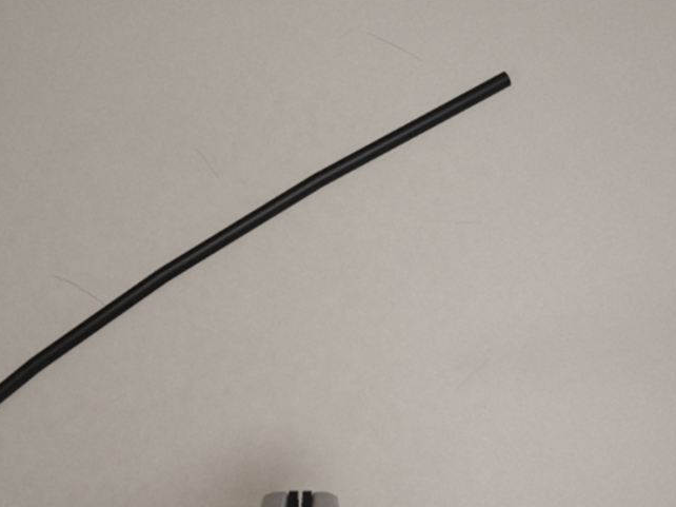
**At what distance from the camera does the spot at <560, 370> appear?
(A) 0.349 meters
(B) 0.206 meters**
B

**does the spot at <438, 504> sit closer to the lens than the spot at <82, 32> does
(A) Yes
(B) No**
A

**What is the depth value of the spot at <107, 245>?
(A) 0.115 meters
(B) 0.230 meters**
B

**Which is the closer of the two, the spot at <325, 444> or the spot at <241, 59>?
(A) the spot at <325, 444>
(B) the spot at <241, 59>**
A

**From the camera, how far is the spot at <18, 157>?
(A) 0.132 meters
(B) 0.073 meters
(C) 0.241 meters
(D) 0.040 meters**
C

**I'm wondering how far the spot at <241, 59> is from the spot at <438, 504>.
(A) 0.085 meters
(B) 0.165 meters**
B

